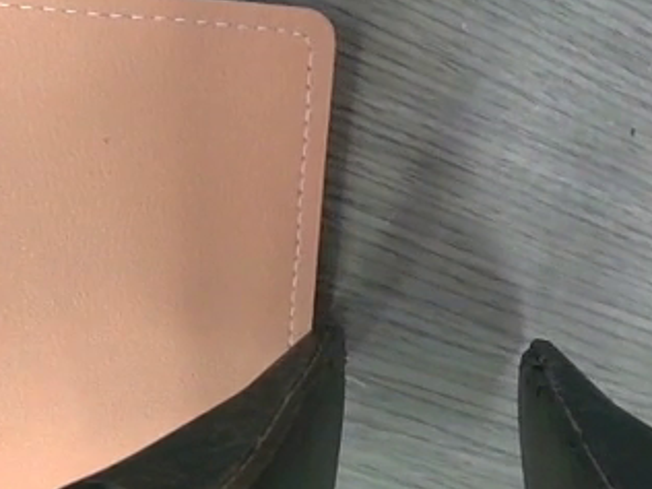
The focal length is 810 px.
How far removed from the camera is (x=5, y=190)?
0.140m

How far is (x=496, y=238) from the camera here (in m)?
0.146

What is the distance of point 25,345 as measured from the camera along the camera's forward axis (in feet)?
0.496

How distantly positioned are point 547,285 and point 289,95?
5.9cm

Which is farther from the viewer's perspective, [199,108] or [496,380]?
[496,380]

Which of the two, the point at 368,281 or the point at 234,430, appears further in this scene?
the point at 368,281

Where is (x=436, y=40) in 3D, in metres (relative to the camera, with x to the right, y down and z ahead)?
(0.018, -0.034, 0.133)

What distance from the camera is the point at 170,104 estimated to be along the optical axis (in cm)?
13.5

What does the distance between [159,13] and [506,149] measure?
61 mm

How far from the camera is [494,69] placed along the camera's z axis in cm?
13.5

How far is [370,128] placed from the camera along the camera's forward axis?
13.9cm

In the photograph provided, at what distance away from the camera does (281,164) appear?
0.139m

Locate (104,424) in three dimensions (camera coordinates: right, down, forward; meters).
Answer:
(-0.041, 0.034, 0.158)

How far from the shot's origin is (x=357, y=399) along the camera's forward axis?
0.159 m

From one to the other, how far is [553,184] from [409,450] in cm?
6.2

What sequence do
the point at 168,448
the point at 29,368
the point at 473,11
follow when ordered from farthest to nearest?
1. the point at 29,368
2. the point at 473,11
3. the point at 168,448

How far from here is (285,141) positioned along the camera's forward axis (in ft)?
0.451

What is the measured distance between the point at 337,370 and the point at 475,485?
0.166ft

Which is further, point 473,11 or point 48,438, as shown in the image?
point 48,438

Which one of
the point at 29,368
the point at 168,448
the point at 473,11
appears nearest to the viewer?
the point at 168,448

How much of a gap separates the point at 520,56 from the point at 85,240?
80 mm

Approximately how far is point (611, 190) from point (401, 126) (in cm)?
4.1

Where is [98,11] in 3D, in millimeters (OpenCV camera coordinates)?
(-34, -36, 130)
